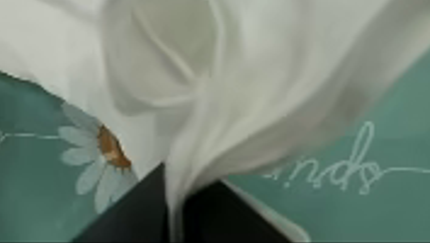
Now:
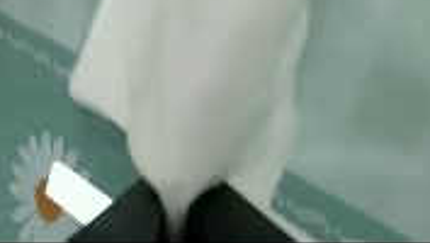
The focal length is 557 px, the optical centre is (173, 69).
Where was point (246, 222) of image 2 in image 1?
on the gripper
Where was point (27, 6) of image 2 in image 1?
out of view
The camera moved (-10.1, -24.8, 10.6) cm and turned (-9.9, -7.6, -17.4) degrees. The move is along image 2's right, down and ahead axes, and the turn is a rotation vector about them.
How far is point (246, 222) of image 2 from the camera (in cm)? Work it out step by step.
Match in image 1: it moves with the camera, so can't triangulate
Estimated depth ≈ 14.2 cm
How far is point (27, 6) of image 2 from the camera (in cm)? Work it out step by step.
Match in image 1: out of view, so can't triangulate
Estimated depth ≈ 51.2 cm
